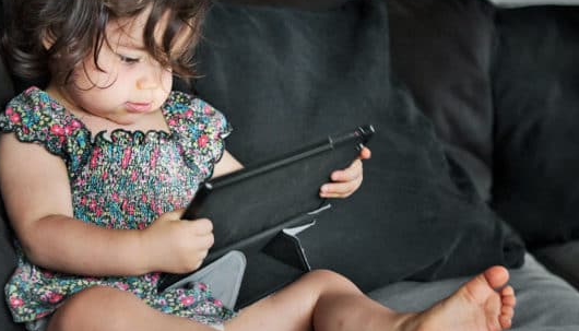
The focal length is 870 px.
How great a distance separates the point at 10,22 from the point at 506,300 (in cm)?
80

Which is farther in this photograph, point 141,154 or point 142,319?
point 141,154

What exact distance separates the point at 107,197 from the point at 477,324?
53 cm

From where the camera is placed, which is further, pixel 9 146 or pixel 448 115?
pixel 448 115

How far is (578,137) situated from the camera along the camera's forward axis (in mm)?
1926

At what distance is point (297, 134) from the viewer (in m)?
1.49

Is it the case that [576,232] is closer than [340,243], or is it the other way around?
[340,243]

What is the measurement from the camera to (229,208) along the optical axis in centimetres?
109

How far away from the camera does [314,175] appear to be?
122cm

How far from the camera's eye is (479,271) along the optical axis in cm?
154

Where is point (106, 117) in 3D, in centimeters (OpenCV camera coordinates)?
(-26, -7, 125)

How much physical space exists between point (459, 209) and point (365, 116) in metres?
0.23

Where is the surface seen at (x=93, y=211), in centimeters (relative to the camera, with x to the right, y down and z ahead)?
(-27, 6, 122)

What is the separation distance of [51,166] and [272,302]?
0.37 m

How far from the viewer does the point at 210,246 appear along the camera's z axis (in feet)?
3.72

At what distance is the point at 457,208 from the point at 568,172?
0.47m

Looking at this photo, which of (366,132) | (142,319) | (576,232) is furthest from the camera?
(576,232)

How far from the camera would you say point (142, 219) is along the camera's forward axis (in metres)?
1.24

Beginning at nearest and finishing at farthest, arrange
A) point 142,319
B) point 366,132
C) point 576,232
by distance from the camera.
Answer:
point 142,319, point 366,132, point 576,232

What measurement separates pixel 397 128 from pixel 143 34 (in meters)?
0.58

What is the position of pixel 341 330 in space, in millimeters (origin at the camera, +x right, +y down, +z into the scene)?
(69, 221, 1171)

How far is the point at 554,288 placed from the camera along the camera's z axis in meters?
1.47

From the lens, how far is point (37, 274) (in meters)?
1.14
